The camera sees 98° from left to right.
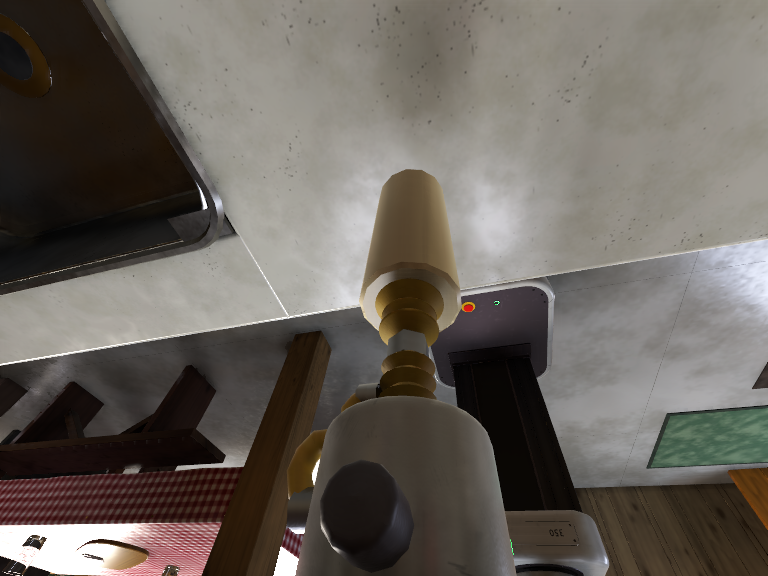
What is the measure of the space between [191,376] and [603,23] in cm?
221.0

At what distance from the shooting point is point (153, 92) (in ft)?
0.745

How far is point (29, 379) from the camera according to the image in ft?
7.054

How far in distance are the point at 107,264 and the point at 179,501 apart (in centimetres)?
148.2

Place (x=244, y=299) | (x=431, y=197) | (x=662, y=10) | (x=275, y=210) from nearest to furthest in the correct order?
(x=431, y=197)
(x=662, y=10)
(x=275, y=210)
(x=244, y=299)

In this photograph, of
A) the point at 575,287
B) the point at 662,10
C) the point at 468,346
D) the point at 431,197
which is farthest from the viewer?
the point at 575,287

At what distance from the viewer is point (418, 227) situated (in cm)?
13.1

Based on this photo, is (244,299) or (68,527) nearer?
(244,299)

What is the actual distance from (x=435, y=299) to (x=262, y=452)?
4.349 feet

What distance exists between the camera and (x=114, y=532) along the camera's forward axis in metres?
1.447

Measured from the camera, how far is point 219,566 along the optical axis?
95.5cm

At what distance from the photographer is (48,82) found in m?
0.373

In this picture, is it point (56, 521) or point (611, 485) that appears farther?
point (611, 485)

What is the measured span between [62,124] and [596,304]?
169.3cm

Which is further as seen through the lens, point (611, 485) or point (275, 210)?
point (611, 485)

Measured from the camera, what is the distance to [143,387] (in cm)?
211.0

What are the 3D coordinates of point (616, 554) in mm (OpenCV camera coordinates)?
(1532, 1756, 2192)

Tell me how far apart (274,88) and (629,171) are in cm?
25.6

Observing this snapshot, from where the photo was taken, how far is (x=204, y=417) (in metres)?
2.286

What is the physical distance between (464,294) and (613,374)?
1.147 meters

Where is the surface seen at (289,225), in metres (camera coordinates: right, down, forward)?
(-0.082, -0.054, 0.288)

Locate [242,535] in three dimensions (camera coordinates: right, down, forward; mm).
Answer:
(-427, 747, 1004)

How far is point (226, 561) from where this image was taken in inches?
37.81
